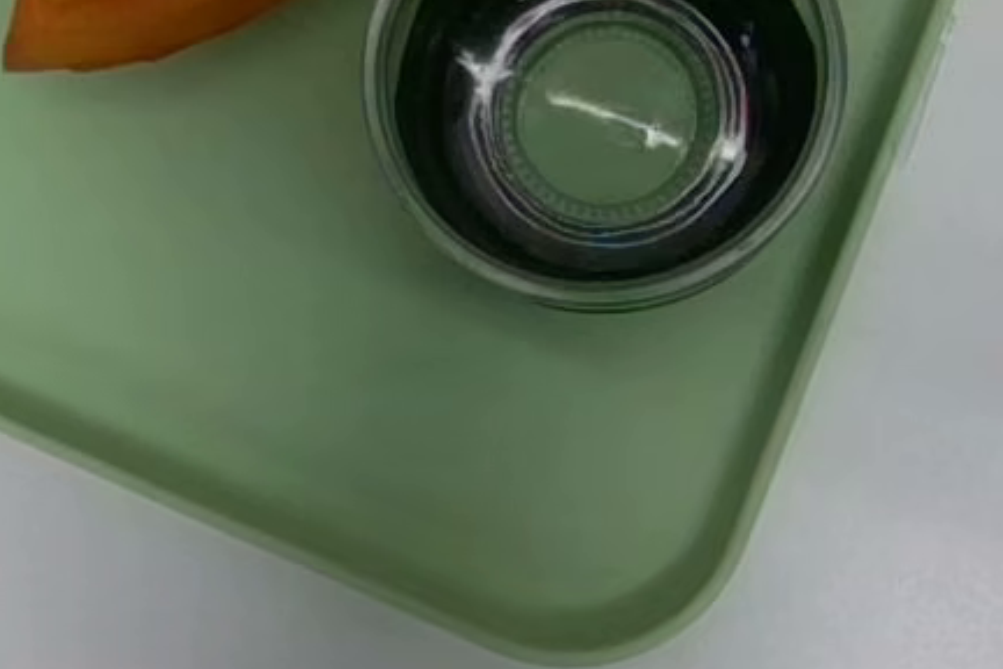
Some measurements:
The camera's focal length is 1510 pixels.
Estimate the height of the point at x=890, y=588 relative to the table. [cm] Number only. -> 0.0
